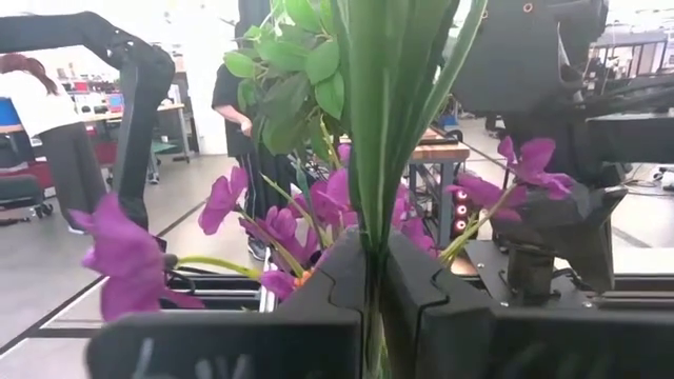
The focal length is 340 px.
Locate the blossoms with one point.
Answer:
(316, 205)

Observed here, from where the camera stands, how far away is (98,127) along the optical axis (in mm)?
3487

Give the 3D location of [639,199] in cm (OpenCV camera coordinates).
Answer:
(260.5, 11.4, 287.0)

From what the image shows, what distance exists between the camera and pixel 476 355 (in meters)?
0.041

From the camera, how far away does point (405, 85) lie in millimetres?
82

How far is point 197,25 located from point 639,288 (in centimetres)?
480.9

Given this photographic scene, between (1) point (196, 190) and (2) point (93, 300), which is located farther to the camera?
(1) point (196, 190)

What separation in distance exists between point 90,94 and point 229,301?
3.846m

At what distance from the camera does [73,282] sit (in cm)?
212.1

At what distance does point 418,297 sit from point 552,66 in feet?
0.677

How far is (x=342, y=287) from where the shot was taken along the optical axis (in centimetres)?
6.6

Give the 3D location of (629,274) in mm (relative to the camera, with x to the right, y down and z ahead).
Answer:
(442, 133, 505)

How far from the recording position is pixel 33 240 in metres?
2.776

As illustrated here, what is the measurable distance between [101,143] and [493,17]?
13.688 ft

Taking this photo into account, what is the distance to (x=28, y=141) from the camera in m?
2.721

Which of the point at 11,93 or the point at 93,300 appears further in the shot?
the point at 11,93

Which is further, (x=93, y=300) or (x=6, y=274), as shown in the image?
(x=6, y=274)

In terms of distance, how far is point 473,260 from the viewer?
57.0cm
